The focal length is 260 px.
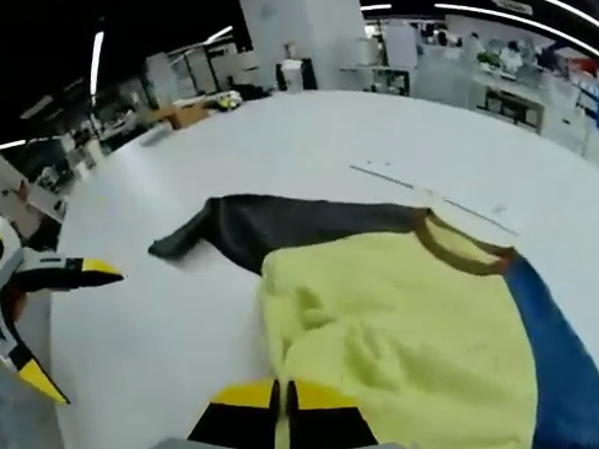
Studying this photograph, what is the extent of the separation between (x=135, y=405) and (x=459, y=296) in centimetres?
32.0

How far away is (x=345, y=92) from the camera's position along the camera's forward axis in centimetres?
101.1

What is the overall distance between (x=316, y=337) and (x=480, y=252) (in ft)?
0.667

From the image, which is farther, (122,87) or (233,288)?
(122,87)

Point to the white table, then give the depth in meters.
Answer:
(238, 165), 0.532 meters

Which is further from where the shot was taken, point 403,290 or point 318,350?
point 403,290

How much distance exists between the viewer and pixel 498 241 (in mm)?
249

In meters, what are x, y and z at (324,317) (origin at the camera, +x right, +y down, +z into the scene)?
(0.022, 0.077, 0.208)

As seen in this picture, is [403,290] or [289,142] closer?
[403,290]

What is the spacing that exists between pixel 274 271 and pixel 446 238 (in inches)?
7.59

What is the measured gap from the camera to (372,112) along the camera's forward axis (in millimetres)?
701

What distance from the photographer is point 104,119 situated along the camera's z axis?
4.059 meters

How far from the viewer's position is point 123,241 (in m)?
0.395

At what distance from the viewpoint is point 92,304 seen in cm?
27.7

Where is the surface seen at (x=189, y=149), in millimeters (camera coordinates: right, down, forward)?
(-336, -246, 744)

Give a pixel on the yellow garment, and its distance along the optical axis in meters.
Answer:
(410, 336), 0.175 meters

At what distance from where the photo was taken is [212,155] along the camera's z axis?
2.069 ft

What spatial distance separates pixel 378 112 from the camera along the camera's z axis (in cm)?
69.5

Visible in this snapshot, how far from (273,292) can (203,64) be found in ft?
20.217
